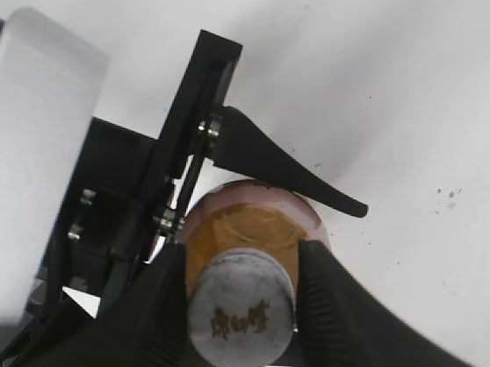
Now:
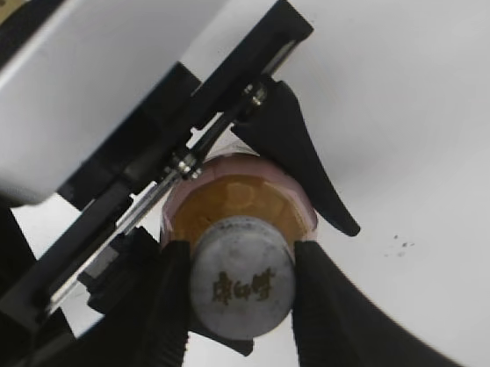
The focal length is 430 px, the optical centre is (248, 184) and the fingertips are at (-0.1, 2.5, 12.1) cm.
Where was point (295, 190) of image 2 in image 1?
[282, 200]
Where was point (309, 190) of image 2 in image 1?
[299, 190]
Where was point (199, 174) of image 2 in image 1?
[183, 223]
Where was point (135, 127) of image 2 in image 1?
[104, 209]
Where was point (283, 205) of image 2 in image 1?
[273, 220]
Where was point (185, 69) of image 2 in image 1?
[136, 134]
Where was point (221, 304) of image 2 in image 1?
[221, 339]
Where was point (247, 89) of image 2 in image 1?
[201, 126]
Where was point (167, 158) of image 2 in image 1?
[147, 222]
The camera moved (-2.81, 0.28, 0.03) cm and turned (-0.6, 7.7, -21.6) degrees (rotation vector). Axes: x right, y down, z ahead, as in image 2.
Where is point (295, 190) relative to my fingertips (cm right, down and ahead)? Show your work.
Match in image 1: (282, 200)
Lens distortion: small
With the camera's turn undone = (282, 200) rotated by (0.6, -7.7, 21.6) degrees = (218, 196)
Disparity in x = 218 - 295 = -77 px
Pixels from centre = 218 - 248 = -30 px
Depth = (focal length × move right - pixels from centre × move ahead) / disparity = (430 × (-2.81) - (-30) × 0.03) / (-77) = (-1208.3 - (-0.9)) / (-77) = -1207.4 / (-77) = 15.7 cm
Right of the camera = (x - centre x) × depth / focal length = (295 - 248) × 15.7 / 430 = 1.7 cm
Down from the camera = (y - centre y) × depth / focal length = (190 - 184) × 15.7 / 430 = 0.2 cm
From the fingertips = (right, down, depth) - fingertips = (1.7, 0.2, 15.7) - (-0.1, 2.5, 12.1) = (1.8, -2.3, 3.6) cm
Would the fingertips close on that exact spot? no
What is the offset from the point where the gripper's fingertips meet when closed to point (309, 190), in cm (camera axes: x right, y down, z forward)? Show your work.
Match in image 1: (299, 190)
Lens distortion: small
With the camera's turn undone = (299, 190) rotated by (0.6, -7.7, 21.6) degrees = (237, 193)
Disparity in x = 237 - 309 = -72 px
Pixels from centre = 237 - 248 = -11 px
Depth = (focal length × move right - pixels from centre × move ahead) / disparity = (430 × (-2.81) - (-11) × 0.03) / (-72) = (-1208.3 - (-0.33)) / (-72) = -1207.97 / (-72) = 16.8 cm
Right of the camera = (x - centre x) × depth / focal length = (309 - 248) × 16.8 / 430 = 2.4 cm
Down from the camera = (y - centre y) × depth / focal length = (190 - 184) × 16.8 / 430 = 0.2 cm
From the fingertips = (right, down, depth) - fingertips = (2.4, 0.2, 16.8) - (-0.1, 2.5, 12.1) = (2.5, -2.3, 4.7) cm
Would the fingertips close on that exact spot? no
